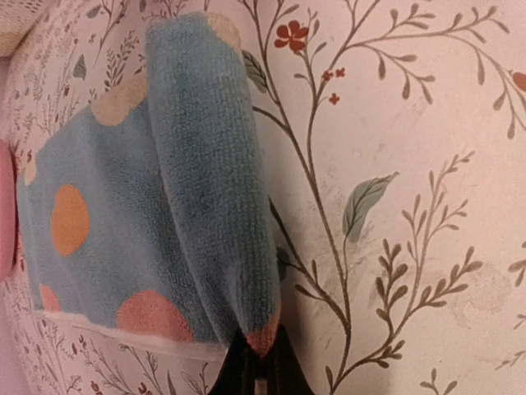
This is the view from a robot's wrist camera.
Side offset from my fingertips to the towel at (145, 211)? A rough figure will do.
Left by 2 inches

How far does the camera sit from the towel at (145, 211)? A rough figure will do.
5 inches

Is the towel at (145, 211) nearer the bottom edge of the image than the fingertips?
No

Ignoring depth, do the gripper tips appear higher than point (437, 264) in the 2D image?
No

